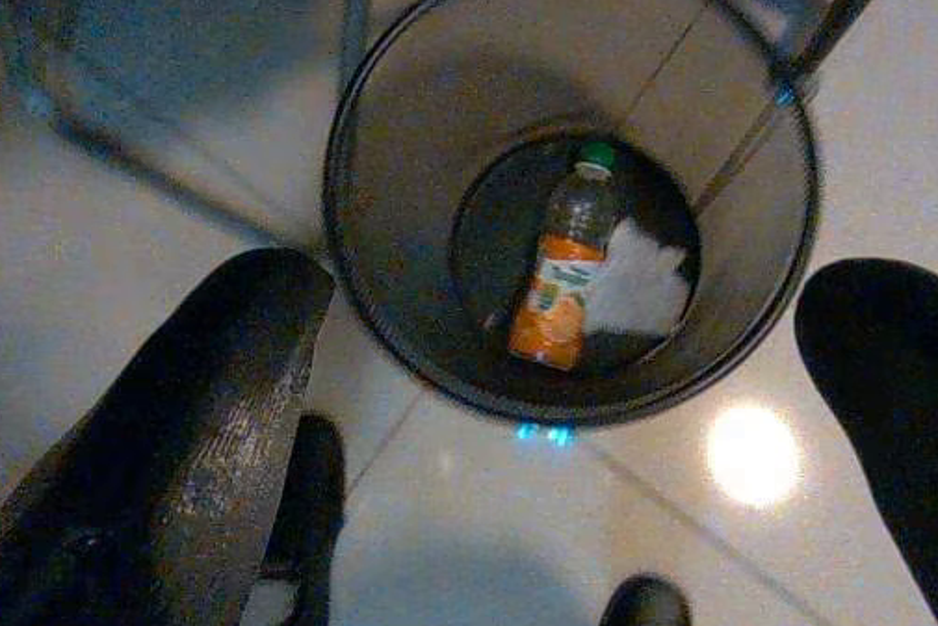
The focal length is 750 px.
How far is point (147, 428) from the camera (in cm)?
6.5
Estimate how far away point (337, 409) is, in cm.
60.9
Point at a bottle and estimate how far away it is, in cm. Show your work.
Location: (584, 203)
Opposite edges: (540, 361), (598, 144)
Size in the image = √((598 − 540)² + (361 − 144)²) = 225 px
True size ≈ 17.4 cm
Distance from the camera = focal length × true size ÷ size in the image = 750 × 17.4 ÷ 225 = 58.0 cm
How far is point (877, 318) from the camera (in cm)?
8.5
